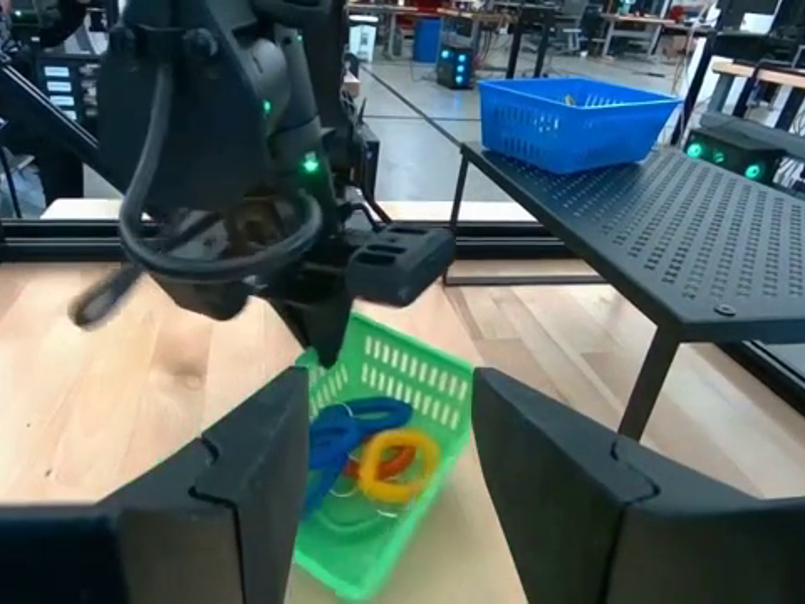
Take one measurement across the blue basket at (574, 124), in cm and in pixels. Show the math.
Physical size ≈ 15.5 cm
Edge pixels: (481, 128), (664, 122)
Size in pixels = sqrt((664 - 481)^2 + (128 - 122)^2) = 183 px
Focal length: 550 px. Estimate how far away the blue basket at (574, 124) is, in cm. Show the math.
Distance = focal length * physical size / size in pixels = 550 * 15.5 / 183 = 46.6 cm
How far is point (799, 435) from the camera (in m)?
0.42
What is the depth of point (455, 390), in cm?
36.4
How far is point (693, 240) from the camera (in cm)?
34.2
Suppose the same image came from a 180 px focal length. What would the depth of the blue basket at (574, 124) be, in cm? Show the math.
Distance = focal length * physical size / size in pixels = 180 * 15.5 / 183 = 15.2 cm
